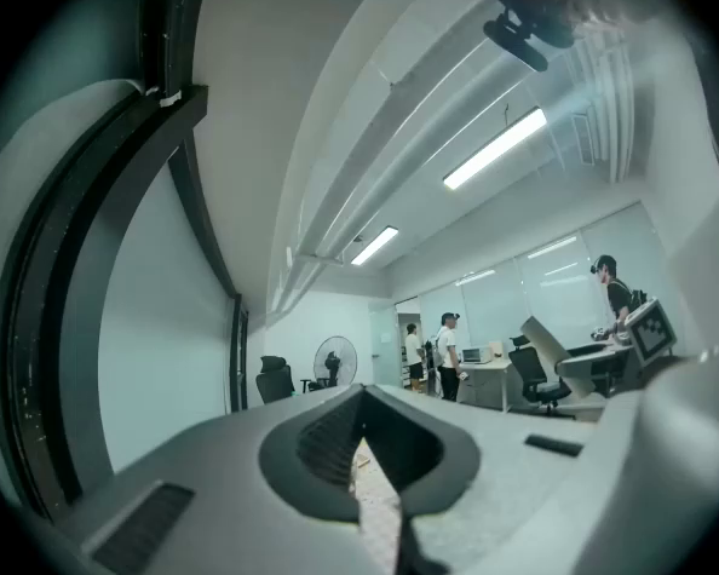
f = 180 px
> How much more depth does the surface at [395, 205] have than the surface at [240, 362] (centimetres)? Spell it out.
Sixty-nine centimetres.
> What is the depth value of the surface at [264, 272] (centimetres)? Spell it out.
One hundred sixteen centimetres.
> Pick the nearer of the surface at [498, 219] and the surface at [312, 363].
The surface at [498, 219].
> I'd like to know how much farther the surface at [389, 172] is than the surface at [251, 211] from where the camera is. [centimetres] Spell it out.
Fourteen centimetres.
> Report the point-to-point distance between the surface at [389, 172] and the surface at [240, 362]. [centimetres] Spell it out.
Two hundred forty-nine centimetres.
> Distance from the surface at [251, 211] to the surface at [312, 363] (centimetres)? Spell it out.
Three hundred twenty-four centimetres.
